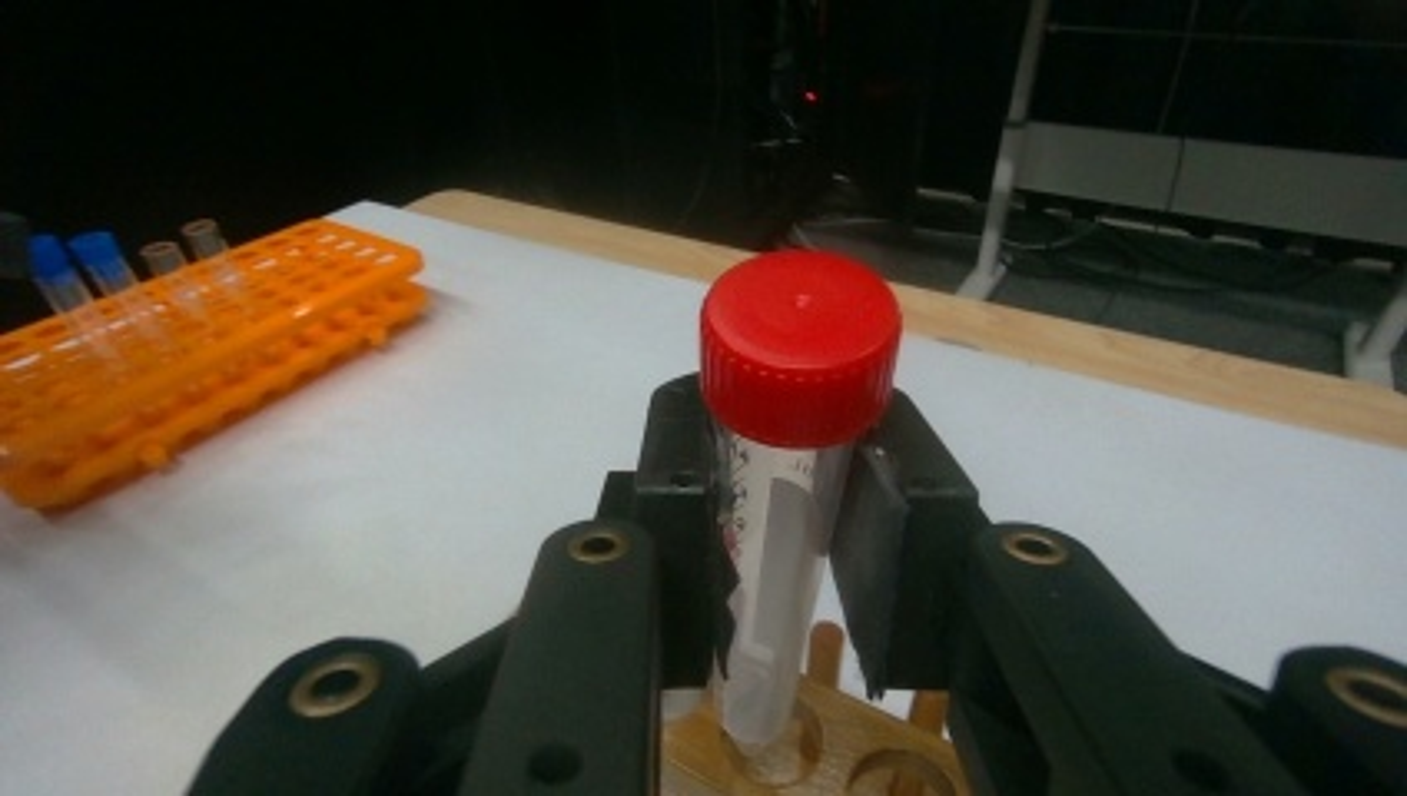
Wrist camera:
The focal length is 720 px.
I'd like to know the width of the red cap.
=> 1.9 cm
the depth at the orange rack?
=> 40.1 cm
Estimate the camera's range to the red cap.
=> 7.1 cm
